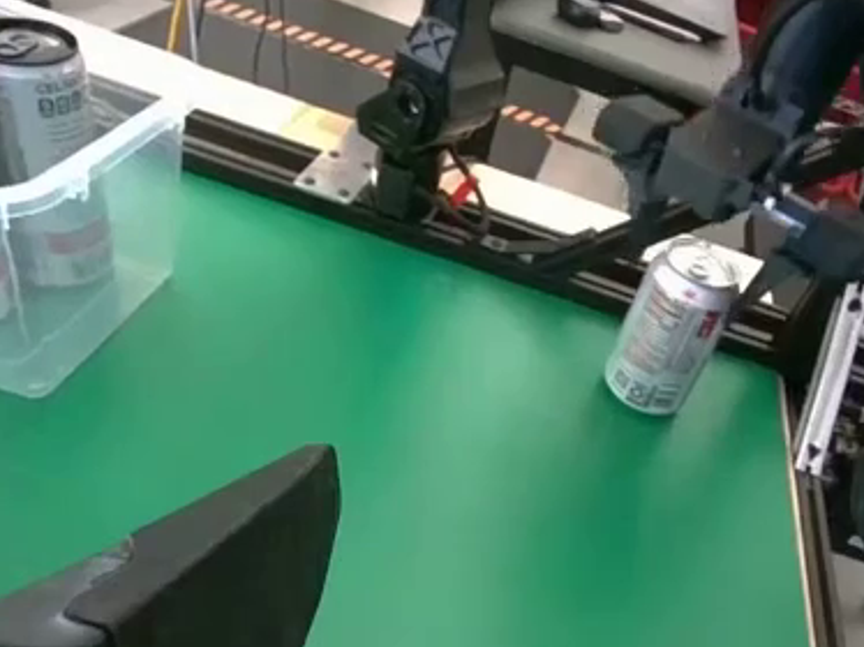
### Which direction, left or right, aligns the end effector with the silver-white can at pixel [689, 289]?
Right

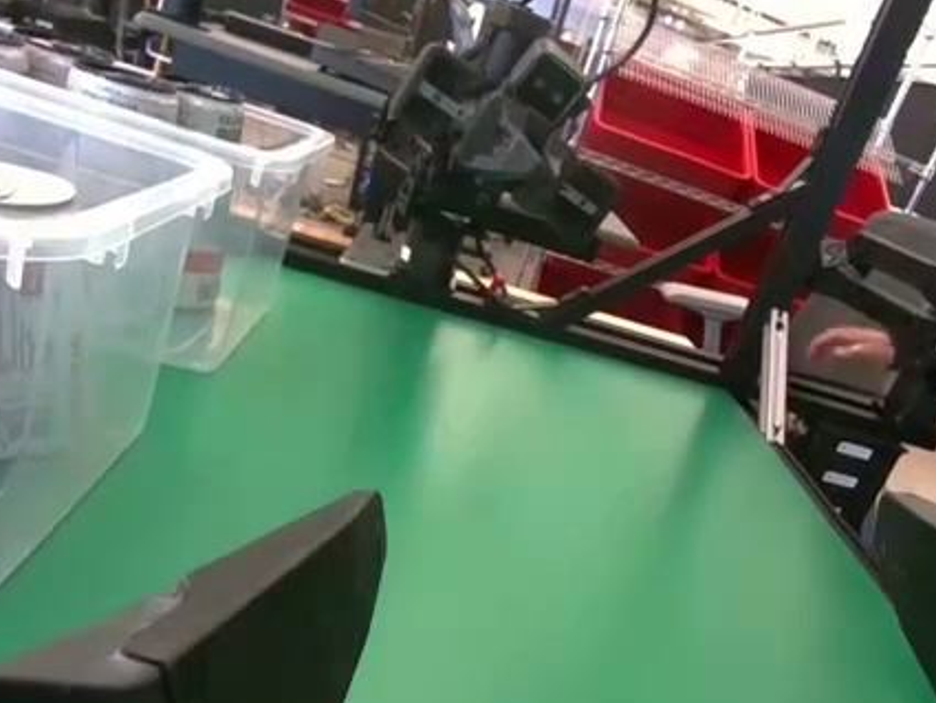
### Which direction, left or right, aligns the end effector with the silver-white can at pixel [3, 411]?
Left

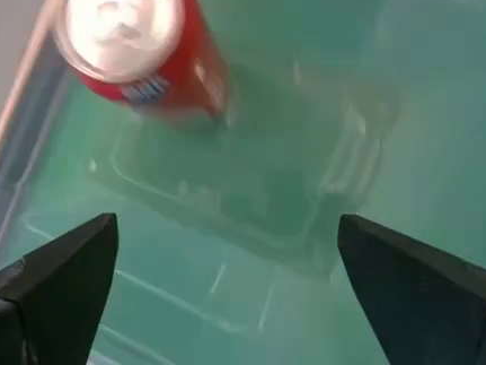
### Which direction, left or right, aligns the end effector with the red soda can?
Left

